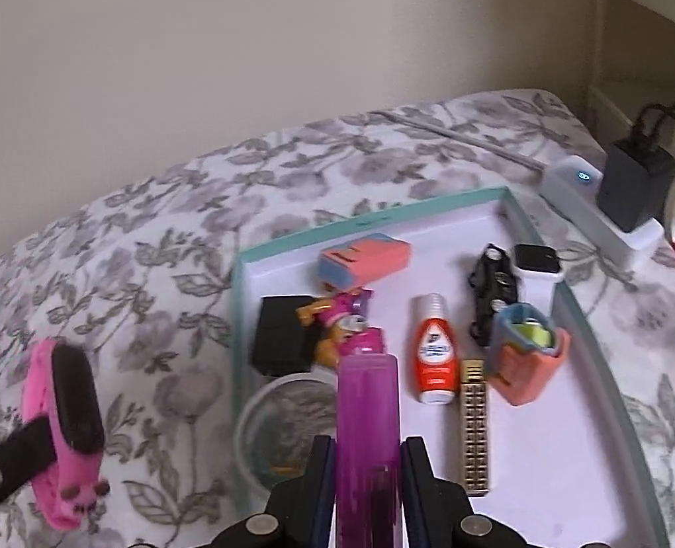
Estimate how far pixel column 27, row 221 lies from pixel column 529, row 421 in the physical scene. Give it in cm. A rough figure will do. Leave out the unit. 80
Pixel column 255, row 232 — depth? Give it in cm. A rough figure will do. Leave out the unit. 39
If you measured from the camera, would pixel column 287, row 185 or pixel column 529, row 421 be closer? pixel column 529, row 421
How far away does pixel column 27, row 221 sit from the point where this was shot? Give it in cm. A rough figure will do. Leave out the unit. 58
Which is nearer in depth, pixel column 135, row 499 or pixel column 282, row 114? pixel column 135, row 499
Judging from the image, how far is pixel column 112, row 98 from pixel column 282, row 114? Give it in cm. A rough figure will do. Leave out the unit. 24
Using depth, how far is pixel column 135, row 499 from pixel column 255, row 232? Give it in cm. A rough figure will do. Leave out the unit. 26
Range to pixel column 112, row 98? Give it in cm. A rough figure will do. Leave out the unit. 47
